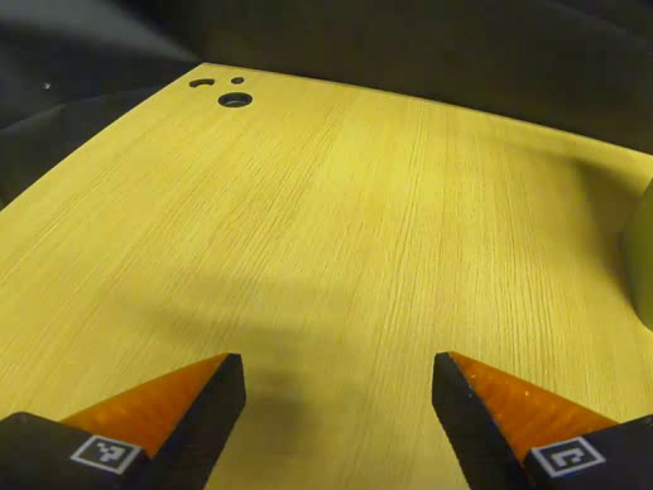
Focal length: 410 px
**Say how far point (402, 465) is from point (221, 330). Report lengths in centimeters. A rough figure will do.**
18 centimeters

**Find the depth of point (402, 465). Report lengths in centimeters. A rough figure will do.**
24 centimeters

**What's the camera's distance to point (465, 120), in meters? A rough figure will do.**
0.63 meters

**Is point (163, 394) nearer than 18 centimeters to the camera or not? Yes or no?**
yes

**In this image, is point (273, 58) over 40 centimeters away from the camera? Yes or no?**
yes

